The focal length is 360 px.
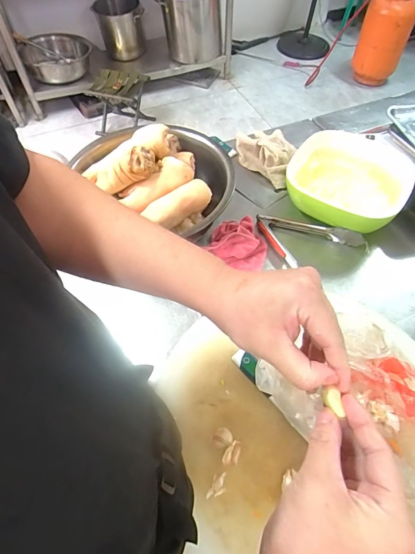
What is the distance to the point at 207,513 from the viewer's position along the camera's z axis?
1.565ft

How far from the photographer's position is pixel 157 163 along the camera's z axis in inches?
29.17

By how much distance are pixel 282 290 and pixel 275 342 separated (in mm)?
40

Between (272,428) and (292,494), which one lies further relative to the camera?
(272,428)

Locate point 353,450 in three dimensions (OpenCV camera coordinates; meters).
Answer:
(0.112, 0.132, 0.275)

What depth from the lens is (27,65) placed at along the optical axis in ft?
7.738

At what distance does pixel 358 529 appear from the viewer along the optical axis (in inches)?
8.27

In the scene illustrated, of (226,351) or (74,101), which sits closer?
(226,351)

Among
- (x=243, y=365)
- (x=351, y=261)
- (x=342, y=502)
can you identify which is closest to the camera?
(x=342, y=502)

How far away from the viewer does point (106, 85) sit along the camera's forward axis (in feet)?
7.426

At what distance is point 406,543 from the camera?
8.10 inches

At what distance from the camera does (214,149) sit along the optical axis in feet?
2.587

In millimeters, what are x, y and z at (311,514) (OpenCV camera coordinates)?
(63, 143, 219)

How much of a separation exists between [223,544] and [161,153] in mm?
659

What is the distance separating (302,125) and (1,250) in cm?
100.3

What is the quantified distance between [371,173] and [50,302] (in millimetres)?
777

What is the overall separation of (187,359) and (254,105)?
2.502 m

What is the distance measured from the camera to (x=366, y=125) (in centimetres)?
100.8

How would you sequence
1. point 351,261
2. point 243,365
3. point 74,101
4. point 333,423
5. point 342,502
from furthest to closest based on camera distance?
1. point 74,101
2. point 351,261
3. point 243,365
4. point 333,423
5. point 342,502

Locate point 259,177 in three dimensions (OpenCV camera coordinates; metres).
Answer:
(0.131, -0.252, 0.888)

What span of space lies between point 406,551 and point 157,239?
272 mm

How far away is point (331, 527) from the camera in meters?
0.213

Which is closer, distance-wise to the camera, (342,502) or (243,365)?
(342,502)
